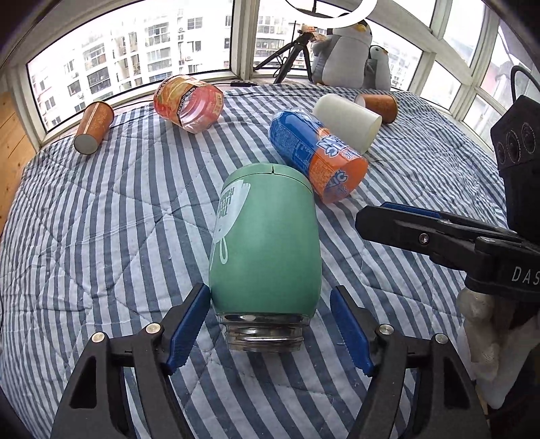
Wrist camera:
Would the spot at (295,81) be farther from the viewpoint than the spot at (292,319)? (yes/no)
Yes
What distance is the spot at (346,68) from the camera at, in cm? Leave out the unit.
45.9
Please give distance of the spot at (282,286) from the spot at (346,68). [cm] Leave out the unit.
67.4
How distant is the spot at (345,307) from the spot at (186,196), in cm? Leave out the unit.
19.4
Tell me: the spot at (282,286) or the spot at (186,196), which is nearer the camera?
spot at (282,286)
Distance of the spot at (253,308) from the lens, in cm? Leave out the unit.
10.1
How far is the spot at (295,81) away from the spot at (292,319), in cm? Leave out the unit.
63.0
